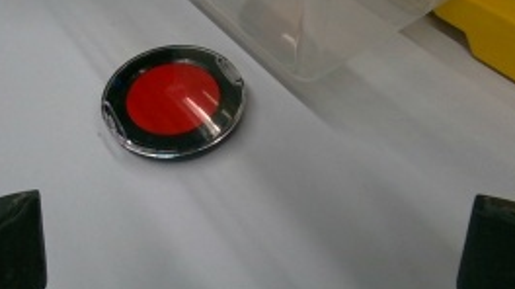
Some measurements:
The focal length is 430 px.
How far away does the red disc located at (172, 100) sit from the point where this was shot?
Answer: 18.3 cm.
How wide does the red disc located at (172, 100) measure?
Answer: 4.0 cm.
